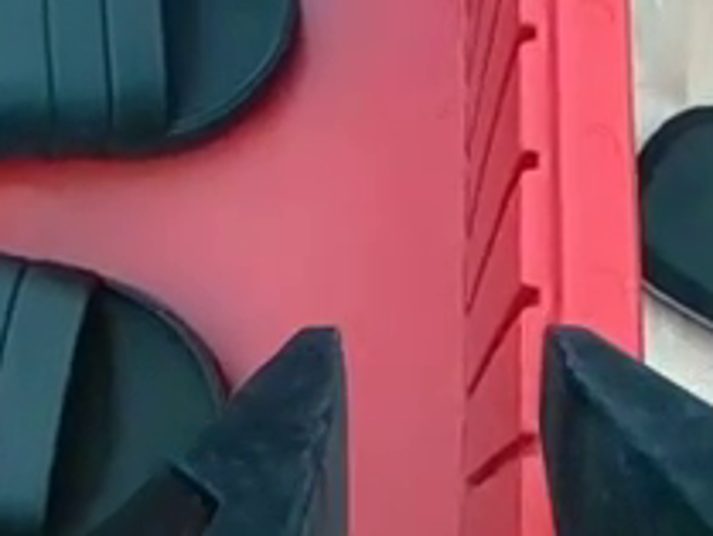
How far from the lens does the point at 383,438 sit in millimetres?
428

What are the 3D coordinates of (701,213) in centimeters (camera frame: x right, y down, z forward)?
(13.2, -2.2, 42.4)

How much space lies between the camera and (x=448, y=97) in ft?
1.509

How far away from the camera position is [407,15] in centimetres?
46.9

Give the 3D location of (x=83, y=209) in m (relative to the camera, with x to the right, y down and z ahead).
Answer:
(-0.112, -0.024, 0.452)

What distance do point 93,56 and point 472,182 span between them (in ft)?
0.493

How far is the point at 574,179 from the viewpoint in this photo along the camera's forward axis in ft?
0.794

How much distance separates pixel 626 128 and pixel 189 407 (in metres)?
0.220

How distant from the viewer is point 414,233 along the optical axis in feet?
1.465

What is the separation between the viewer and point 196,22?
0.439 metres

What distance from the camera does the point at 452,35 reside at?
0.466 m

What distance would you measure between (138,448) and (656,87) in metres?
0.253

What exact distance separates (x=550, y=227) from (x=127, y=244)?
0.244m

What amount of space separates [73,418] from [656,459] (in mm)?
344

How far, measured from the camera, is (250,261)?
1.459 ft

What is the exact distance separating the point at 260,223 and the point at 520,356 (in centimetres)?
21.9

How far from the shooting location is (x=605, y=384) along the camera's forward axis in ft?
0.305

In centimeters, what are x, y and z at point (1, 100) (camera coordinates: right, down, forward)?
(-13.3, -6.3, 40.7)
